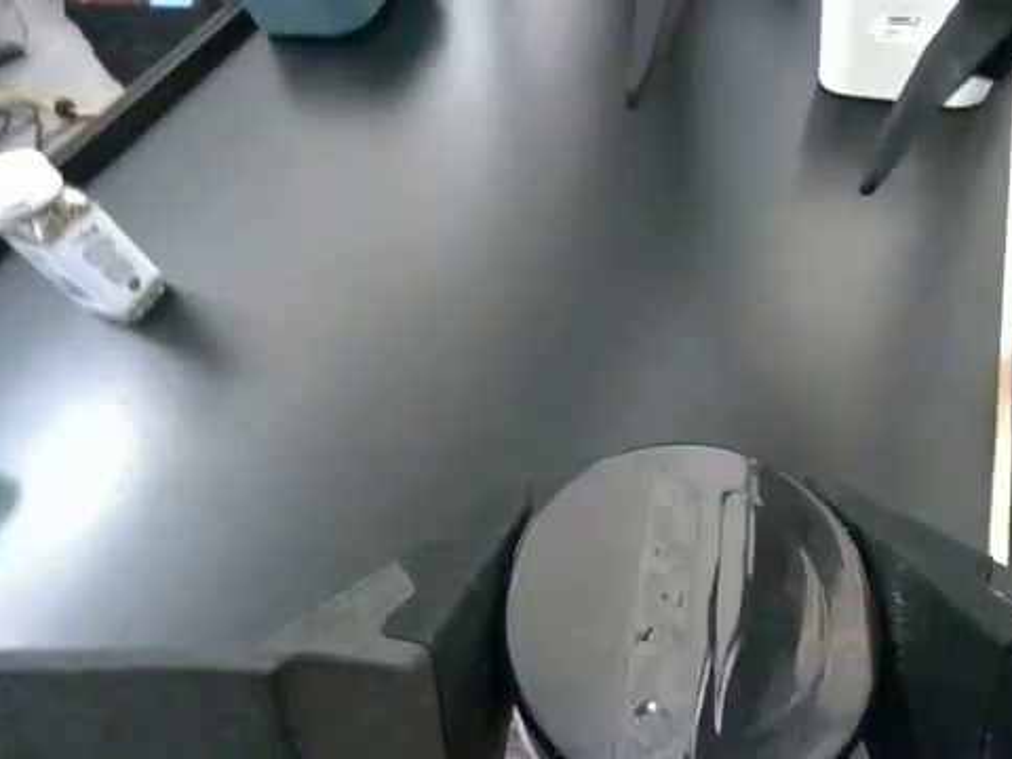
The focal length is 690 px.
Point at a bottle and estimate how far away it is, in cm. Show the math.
Location: (53, 224)
Edge pixels: (34, 267), (95, 203)
Apparent span = sqrt((95 - 34)^2 + (267 - 203)^2) = 88 px
Actual span: about 5.3 cm
Depth = focal length * actual span / apparent span = 690 * 5.3 / 88 = 41.6 cm
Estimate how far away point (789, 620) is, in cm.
7.3
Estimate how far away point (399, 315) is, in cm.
44.0
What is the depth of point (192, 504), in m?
0.38
